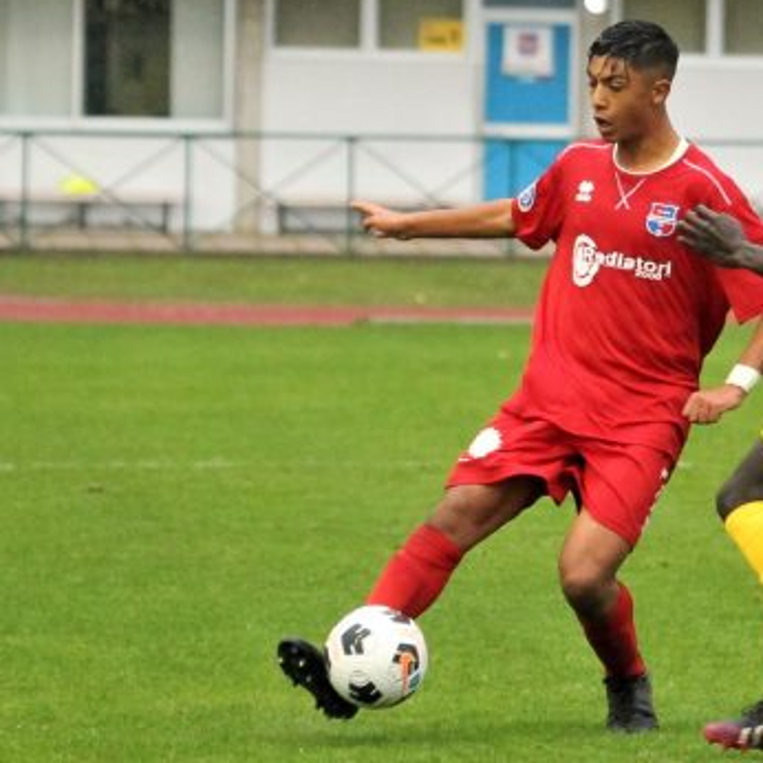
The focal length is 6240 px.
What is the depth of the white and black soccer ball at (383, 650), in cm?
1618.7
